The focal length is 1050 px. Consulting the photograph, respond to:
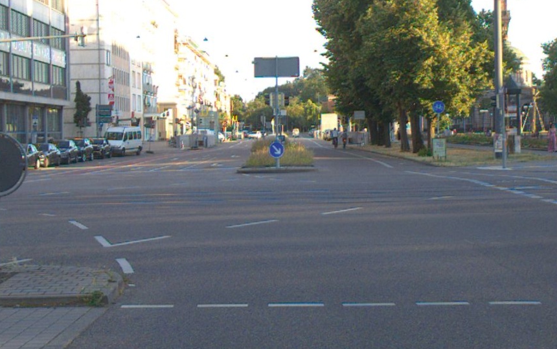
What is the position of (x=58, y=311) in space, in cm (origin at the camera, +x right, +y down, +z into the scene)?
(-196, 116, 946)

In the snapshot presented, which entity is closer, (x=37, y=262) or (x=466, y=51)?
(x=37, y=262)

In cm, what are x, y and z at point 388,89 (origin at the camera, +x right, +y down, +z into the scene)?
(775, -570, 7361)

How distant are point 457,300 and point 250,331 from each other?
7.80 ft

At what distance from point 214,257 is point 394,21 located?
159 ft

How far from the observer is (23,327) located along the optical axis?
873 cm

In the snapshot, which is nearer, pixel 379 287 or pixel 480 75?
pixel 379 287

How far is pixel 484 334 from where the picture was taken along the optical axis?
27.3 ft

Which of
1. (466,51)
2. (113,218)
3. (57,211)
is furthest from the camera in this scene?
(466,51)

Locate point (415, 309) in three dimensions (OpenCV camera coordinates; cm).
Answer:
(125, 118, 957)

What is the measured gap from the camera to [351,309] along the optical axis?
9602 mm

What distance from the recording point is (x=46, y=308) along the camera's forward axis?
31.9ft

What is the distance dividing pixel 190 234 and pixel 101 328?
757 centimetres

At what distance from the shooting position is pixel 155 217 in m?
19.1

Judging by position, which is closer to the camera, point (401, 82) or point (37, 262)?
point (37, 262)

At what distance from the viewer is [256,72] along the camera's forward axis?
151 ft

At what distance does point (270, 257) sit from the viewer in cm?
1351

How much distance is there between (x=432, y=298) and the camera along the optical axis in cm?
1021

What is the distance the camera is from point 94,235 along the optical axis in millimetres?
16477

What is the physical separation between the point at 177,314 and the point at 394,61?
5096 centimetres

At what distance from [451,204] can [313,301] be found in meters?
11.5

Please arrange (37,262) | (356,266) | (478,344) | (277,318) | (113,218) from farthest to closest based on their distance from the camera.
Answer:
(113,218) > (37,262) > (356,266) > (277,318) > (478,344)

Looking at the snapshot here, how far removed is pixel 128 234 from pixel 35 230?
206 cm
